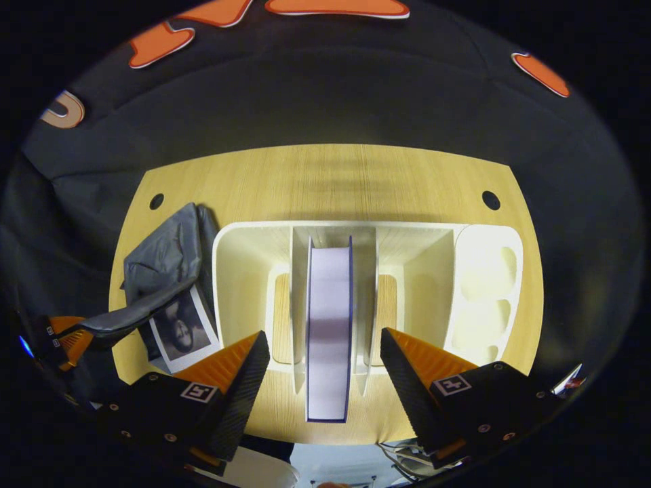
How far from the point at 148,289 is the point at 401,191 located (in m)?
0.59

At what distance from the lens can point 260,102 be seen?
329 millimetres

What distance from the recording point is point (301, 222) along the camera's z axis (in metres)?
0.20

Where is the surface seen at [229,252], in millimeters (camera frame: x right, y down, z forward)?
(-115, 11, 244)

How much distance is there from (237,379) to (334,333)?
2.56 inches

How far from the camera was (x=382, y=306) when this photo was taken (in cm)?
34.9

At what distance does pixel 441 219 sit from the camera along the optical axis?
15.72 inches

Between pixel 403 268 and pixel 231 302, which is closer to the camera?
pixel 231 302

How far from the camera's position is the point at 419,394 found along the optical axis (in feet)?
0.22

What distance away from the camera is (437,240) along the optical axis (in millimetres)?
224

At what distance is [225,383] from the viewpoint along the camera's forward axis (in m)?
0.07

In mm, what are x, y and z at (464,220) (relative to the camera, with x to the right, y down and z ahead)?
(300, -59, 397)

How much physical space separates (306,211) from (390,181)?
0.20m

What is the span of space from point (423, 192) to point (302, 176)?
0.27 meters

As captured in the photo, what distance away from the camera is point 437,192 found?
424 mm

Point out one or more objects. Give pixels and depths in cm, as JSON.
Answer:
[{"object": "bookshelf", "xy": [239, 271], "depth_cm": 27.9}, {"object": "upright book", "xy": [327, 326], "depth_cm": 12.2}, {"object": "black-and-white book", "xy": [184, 329], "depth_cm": 31.5}]

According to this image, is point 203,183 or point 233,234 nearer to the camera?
point 233,234

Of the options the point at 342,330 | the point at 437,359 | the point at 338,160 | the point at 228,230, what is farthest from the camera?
the point at 338,160
